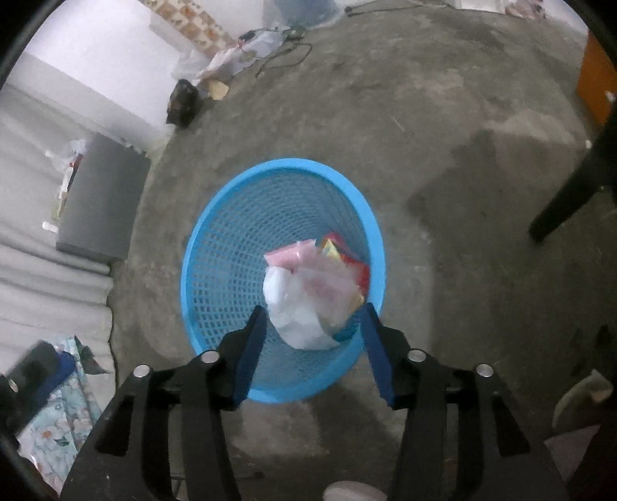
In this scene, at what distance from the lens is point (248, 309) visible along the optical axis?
0.317 m

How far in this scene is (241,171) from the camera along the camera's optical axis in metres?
0.550

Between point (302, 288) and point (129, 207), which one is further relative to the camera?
point (129, 207)

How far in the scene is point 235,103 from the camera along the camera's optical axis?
0.681m

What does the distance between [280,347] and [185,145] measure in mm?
867

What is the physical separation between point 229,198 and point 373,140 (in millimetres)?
294

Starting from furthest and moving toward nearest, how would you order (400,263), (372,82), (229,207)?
(372,82) > (400,263) > (229,207)

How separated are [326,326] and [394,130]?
36.9 centimetres

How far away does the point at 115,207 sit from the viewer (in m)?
0.753

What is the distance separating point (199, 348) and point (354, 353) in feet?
0.542

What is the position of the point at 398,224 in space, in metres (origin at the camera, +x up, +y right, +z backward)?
(0.046, 0.130, -0.354)

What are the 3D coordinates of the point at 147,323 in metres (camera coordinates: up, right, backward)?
(-0.234, -0.556, -0.623)

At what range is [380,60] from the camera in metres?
0.453

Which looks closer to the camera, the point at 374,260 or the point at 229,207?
the point at 374,260

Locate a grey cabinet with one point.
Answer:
[103, 196]

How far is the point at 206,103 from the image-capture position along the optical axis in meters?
0.808

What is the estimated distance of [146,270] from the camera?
68.5 cm

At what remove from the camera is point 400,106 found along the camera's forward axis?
400 mm
